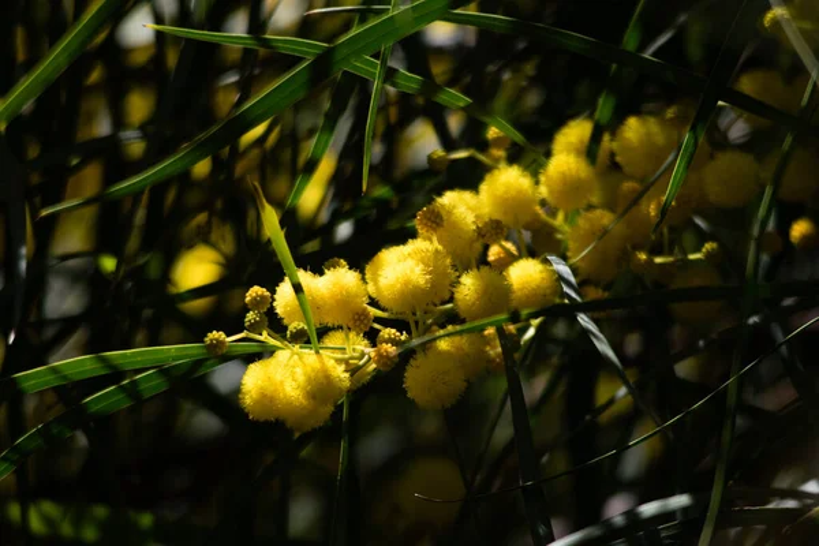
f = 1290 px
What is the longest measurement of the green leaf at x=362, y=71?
71 millimetres.

